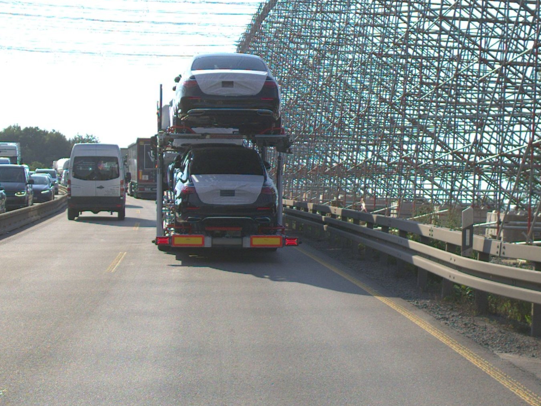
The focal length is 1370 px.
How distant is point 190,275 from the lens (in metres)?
21.0

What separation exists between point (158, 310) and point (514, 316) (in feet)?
13.2

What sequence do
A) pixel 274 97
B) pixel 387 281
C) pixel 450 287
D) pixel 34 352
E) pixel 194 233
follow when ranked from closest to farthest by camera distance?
pixel 34 352 < pixel 450 287 < pixel 387 281 < pixel 274 97 < pixel 194 233

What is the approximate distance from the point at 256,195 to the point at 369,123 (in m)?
35.7

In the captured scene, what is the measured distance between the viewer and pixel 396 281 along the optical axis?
67.8 ft

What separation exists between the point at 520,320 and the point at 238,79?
1029cm

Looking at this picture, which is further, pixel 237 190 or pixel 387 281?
pixel 237 190

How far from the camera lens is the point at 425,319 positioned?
15.1m

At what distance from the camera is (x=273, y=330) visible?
13859mm

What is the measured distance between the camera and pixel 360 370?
36.2 feet

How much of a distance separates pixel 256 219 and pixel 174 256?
9.71 ft

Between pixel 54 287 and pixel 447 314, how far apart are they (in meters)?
5.58

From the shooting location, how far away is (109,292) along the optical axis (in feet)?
58.5

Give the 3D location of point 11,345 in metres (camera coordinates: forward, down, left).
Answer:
(12.25, 1.26, 2.32)

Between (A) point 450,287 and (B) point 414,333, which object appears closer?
(B) point 414,333

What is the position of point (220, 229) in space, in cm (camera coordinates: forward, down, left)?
(2536, 49, 93)

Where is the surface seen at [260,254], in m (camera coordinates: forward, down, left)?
(27.07, 1.01, 0.21)

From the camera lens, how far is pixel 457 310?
16102mm

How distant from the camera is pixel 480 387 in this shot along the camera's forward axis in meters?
10.2

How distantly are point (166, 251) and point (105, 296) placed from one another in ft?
33.2

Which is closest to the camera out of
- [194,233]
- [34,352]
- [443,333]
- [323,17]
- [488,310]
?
[34,352]

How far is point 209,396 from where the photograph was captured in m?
9.65

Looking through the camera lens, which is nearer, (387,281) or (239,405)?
(239,405)
